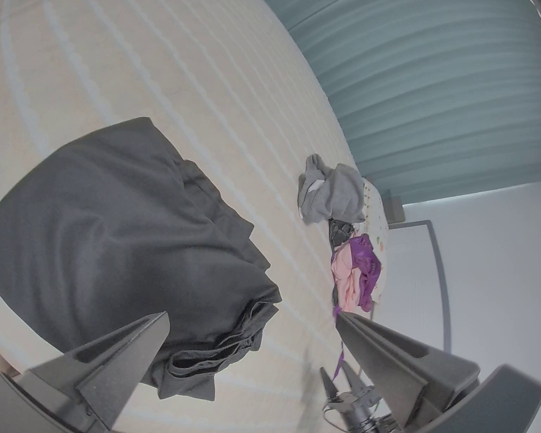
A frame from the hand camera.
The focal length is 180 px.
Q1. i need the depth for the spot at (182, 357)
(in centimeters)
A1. 14.5 cm

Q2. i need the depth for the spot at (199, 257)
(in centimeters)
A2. 18.4 cm

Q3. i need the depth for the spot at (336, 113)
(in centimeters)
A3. 129.6 cm

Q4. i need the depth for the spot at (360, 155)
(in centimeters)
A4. 142.5 cm

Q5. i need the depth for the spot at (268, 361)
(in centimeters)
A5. 25.6 cm

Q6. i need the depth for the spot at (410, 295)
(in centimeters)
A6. 83.7 cm

